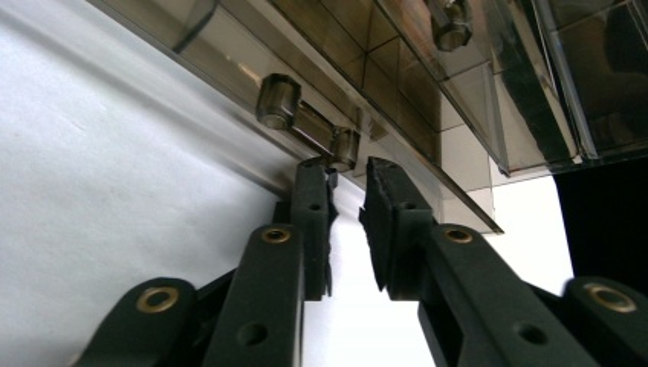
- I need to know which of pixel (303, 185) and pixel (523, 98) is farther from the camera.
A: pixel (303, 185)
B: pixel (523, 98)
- B: pixel (523, 98)
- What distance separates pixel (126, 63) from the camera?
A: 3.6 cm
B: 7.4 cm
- B: 7.4 cm
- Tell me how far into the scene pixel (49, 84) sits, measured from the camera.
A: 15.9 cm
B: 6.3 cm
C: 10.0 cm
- B: 6.3 cm
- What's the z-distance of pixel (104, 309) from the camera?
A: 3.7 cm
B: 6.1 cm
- B: 6.1 cm
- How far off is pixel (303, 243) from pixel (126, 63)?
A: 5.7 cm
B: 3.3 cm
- A: 5.7 cm
